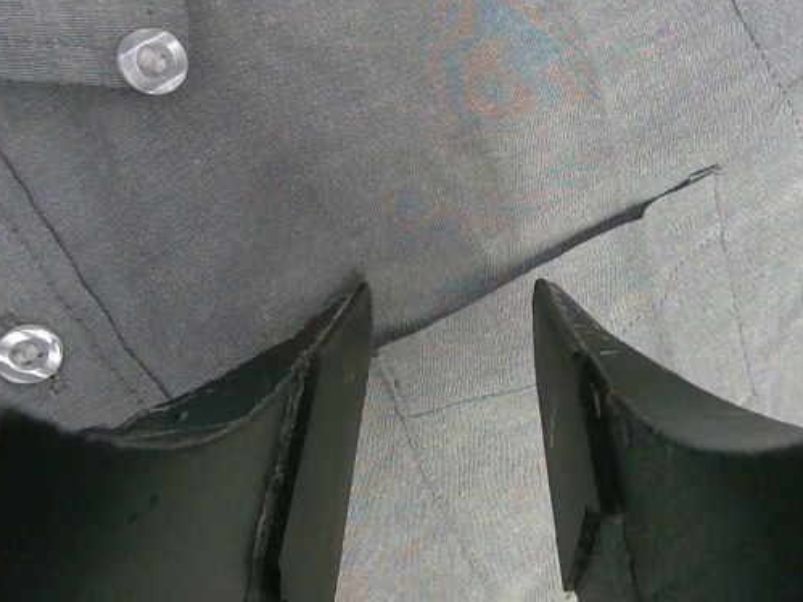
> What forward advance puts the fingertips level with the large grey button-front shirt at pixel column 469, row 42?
About 0.050 m, forward only.
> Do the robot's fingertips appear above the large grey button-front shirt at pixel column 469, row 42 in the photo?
No.
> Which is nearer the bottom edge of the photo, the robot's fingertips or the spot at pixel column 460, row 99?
The robot's fingertips are nearer the bottom of the photo than the spot at pixel column 460, row 99.
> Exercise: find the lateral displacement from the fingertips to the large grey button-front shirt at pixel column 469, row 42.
That's 0.005 m right.
